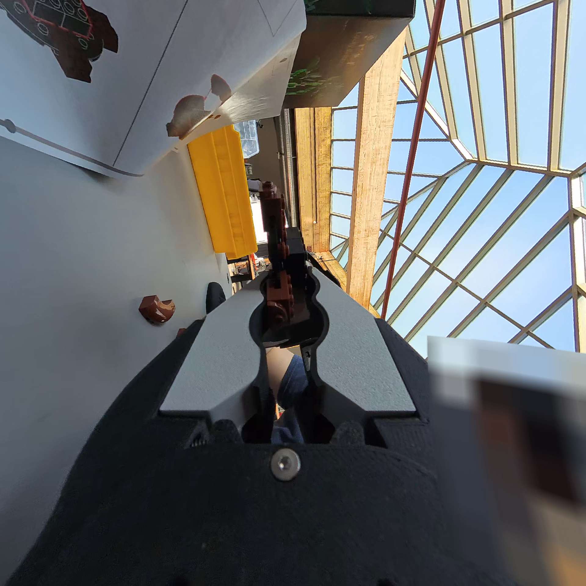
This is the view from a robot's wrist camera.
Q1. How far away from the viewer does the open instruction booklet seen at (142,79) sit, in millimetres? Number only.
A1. 144

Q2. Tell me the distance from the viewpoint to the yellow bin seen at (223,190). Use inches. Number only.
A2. 20.6

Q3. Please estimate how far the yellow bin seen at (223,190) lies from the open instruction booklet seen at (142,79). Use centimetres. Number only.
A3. 39.5

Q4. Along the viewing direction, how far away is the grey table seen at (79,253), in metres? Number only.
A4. 0.135

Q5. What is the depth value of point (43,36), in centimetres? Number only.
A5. 10.8

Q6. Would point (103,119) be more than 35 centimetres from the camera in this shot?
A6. No

